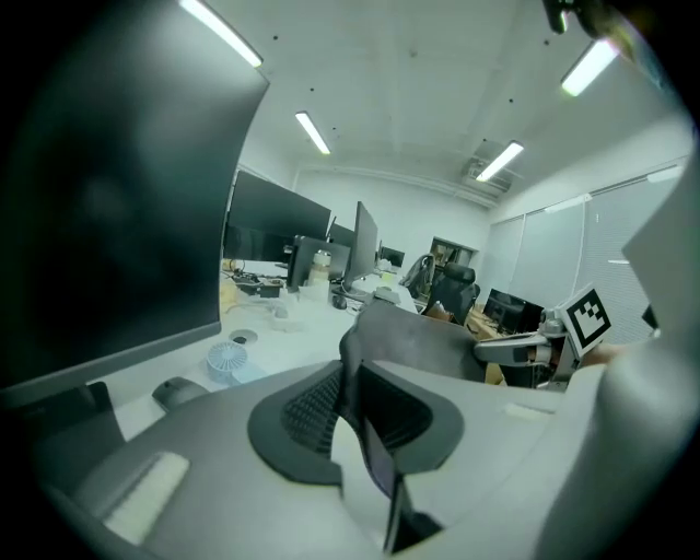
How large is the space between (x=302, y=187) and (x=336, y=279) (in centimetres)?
401.1

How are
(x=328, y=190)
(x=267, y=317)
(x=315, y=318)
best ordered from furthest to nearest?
(x=328, y=190), (x=315, y=318), (x=267, y=317)

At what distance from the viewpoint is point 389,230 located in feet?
12.103

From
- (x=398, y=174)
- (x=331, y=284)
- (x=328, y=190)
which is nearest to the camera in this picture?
(x=331, y=284)

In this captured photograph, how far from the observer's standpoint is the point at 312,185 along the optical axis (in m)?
3.958

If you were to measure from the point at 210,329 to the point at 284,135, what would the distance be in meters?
4.472

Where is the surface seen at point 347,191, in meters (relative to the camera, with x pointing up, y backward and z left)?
(2.171, -3.804, 0.057)

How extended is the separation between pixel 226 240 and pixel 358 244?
1.754 ft

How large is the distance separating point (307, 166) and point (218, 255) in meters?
4.891

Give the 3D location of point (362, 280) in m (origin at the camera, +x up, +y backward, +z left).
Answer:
(-0.012, -1.427, -0.114)

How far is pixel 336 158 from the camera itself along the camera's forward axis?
3.745 metres

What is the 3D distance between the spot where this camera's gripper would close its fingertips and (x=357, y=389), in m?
0.024

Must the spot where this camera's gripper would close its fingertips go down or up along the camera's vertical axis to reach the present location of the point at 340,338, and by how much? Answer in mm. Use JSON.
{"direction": "down", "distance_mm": 116}

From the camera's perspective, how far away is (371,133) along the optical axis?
281.5cm

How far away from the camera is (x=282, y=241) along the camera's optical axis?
777mm

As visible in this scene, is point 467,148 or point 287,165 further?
point 287,165

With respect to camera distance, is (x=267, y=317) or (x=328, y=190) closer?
(x=267, y=317)

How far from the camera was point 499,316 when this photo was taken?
5.213 feet

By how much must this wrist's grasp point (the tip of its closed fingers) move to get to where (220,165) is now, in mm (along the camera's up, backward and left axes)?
(167, -10, 137)

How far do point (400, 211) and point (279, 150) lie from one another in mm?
3204

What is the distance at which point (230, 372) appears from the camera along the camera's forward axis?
7.77 inches

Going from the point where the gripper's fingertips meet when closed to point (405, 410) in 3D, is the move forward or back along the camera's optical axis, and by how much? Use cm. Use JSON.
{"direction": "back", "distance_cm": 4.7}

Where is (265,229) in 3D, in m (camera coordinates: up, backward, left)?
(0.229, -0.686, 0.384)

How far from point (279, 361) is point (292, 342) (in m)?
0.076

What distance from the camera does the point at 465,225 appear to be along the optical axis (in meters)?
3.363

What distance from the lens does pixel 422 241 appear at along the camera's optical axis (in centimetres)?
359.5

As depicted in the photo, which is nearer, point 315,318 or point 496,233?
point 315,318
